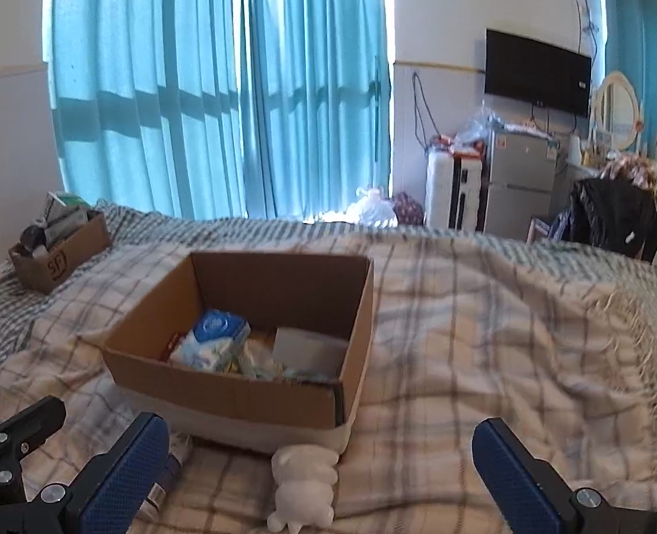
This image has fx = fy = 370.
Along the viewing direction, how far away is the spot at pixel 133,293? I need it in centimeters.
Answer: Around 51.6 centimeters.
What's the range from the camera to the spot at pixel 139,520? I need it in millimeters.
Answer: I'd estimate 226 millimeters.
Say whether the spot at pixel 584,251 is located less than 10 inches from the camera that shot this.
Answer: no
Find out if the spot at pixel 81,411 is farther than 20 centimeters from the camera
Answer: yes
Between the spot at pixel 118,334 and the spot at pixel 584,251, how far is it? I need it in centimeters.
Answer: Roughly 74.9 centimeters in a straight line.
